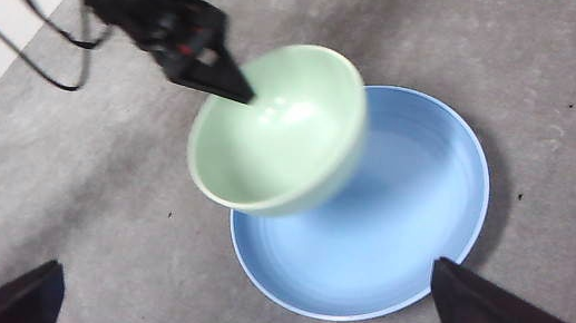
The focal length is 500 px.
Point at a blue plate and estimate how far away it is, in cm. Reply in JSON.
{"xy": [351, 258], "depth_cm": 37.3}
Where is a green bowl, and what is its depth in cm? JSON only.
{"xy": [276, 155], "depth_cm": 40.6}
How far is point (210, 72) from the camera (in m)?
0.374
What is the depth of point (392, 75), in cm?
45.2
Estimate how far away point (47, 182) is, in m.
0.599
